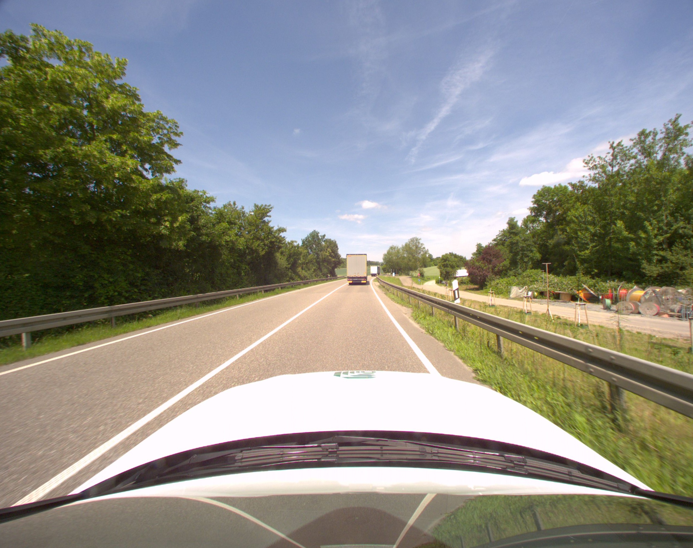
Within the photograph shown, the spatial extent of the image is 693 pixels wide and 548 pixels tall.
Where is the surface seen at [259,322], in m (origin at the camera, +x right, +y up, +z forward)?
(-2.96, -1.59, 8.37)

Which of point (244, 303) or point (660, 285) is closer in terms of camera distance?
point (244, 303)

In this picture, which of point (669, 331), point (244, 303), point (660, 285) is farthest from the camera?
point (660, 285)

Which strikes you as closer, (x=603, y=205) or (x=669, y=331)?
(x=669, y=331)

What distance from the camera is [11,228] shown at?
7367 millimetres

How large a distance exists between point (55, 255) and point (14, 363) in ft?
19.8

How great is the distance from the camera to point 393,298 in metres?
15.4

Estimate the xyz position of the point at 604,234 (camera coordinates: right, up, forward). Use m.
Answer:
(34.61, 5.16, 35.43)

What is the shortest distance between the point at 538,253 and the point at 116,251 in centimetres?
5726

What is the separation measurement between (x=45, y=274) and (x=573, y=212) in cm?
5467

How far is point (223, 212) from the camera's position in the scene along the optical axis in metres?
17.3

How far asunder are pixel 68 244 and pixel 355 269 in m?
25.3

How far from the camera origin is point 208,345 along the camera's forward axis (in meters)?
5.83

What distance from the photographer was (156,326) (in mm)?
7989

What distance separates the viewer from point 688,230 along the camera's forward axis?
2661 centimetres

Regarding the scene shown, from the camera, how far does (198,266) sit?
17.0 m

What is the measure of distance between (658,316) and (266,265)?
3738 cm

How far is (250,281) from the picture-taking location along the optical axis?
22973mm

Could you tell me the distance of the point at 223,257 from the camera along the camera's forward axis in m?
20.3

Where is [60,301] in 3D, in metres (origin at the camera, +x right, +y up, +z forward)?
(-9.67, -0.96, 8.63)

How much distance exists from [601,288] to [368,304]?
114 ft

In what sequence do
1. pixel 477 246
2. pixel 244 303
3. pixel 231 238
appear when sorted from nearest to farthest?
pixel 244 303 → pixel 231 238 → pixel 477 246

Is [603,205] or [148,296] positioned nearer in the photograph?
[148,296]
